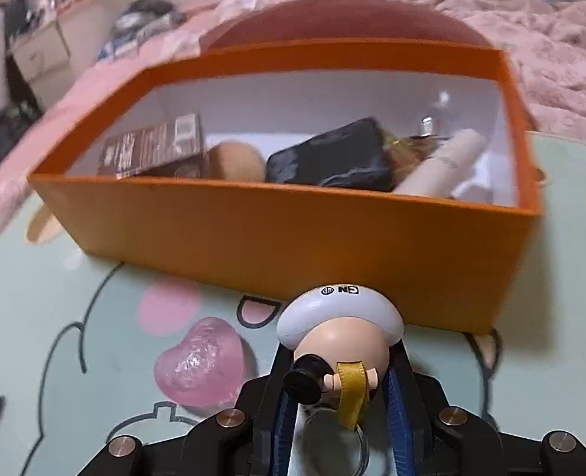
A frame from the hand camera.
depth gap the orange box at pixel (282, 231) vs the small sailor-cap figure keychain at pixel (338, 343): 24 millimetres.
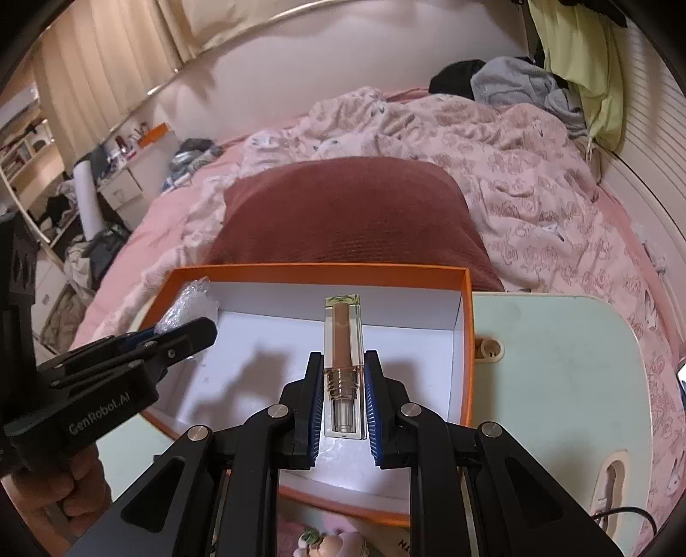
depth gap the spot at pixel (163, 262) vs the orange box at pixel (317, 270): 260 millimetres.
